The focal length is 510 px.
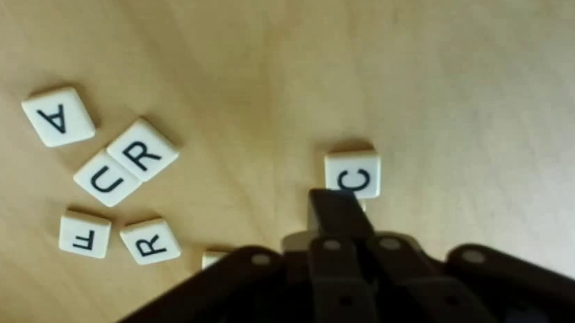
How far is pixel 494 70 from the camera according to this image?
16.4 cm

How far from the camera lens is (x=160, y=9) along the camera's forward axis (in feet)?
0.489

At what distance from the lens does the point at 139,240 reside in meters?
0.193

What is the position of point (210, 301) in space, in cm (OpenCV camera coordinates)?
(-1.6, 2.9, 10.3)

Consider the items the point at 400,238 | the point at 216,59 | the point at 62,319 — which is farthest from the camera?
the point at 62,319

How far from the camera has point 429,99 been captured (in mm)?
169

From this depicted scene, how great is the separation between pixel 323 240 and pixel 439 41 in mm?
72

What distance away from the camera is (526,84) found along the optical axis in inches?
6.56

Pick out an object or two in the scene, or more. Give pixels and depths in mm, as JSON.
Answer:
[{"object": "tile", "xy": [59, 116], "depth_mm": 164}]

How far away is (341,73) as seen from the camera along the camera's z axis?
0.163m

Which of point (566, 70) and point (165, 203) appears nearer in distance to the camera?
point (566, 70)

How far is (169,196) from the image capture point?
18.9 cm

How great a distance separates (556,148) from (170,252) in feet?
0.470

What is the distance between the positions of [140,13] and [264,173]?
2.73 inches

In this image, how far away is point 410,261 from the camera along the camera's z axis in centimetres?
12.3

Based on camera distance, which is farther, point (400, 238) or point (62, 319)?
point (62, 319)

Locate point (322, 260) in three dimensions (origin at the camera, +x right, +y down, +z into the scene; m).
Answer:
(0.008, 0.024, 0.122)

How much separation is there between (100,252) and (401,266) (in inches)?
5.04
